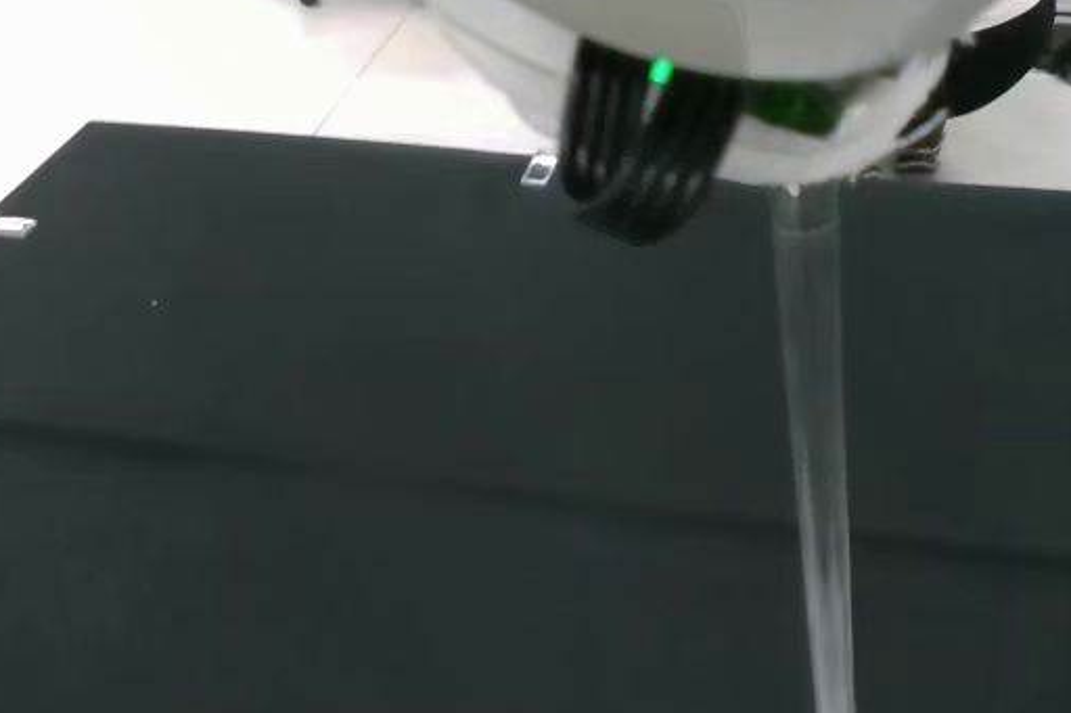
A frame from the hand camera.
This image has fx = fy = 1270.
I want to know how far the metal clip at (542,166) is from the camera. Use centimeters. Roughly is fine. 89cm
